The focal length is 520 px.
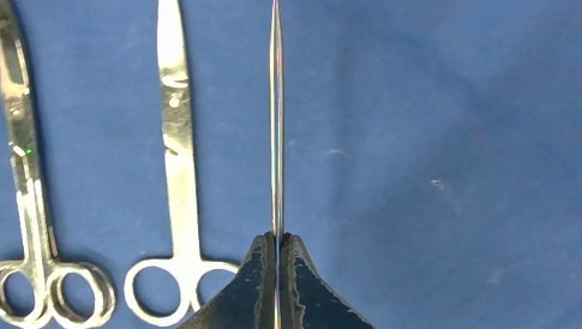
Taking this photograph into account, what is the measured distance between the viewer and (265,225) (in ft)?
0.62

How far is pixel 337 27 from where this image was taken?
0.17 m

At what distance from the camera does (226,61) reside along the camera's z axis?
0.18 meters

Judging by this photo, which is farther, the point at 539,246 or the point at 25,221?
the point at 25,221

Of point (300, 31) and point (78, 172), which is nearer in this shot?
point (300, 31)

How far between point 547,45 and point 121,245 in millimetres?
166

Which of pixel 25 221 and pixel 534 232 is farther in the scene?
pixel 25 221

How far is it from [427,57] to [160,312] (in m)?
0.14

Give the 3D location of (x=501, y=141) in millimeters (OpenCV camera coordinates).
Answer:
(70, -8, 174)

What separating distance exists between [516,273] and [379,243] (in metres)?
0.05

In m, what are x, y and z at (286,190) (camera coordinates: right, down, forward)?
(-0.002, 0.009, 0.187)

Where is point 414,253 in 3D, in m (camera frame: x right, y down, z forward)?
(0.044, 0.032, 0.185)

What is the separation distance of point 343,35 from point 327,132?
0.03 metres

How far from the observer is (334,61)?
0.18m

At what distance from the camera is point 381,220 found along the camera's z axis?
0.18 m

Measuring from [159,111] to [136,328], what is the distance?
8.9cm

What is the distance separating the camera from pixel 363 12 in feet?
0.56

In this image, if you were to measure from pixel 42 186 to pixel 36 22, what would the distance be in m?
0.06

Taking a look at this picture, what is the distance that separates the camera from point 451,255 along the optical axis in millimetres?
183

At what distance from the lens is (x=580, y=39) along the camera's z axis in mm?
165

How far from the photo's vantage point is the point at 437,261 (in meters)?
0.18
